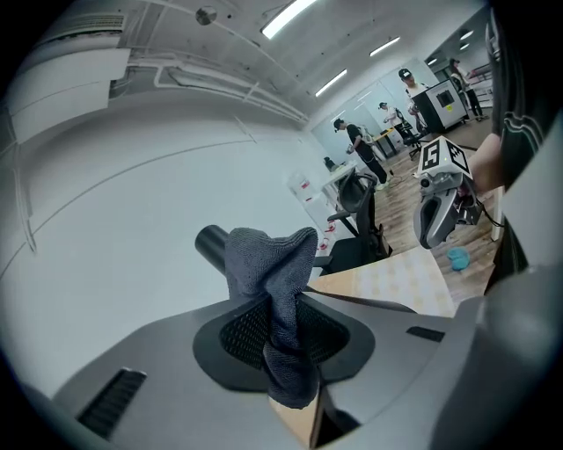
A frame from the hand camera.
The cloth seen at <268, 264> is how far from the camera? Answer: 9.8 cm
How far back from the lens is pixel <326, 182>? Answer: 323.0 cm
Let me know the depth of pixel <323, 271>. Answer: 119.4 cm
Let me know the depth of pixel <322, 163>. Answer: 438.6 cm
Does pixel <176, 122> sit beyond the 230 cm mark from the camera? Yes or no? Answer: no
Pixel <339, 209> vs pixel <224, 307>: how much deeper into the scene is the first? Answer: 318.6 cm
